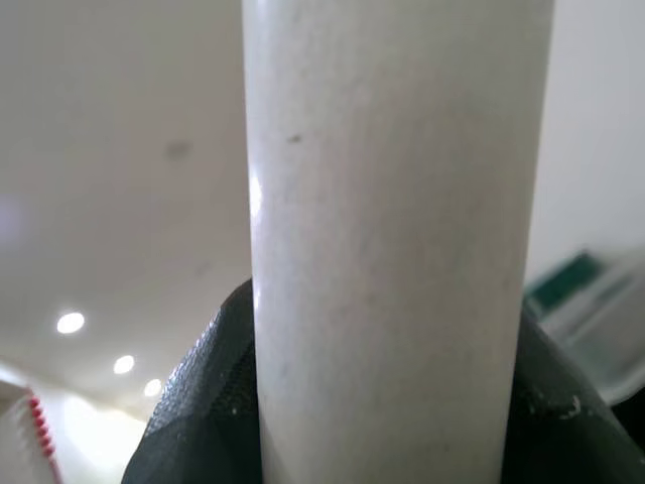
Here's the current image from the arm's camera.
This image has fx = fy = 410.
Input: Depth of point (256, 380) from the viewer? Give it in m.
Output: 0.060
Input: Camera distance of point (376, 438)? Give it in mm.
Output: 53
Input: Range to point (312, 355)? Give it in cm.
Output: 5.2
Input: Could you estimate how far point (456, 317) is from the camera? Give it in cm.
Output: 5.2
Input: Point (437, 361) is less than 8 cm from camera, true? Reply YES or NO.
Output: YES
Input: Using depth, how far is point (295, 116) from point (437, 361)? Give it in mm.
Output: 36
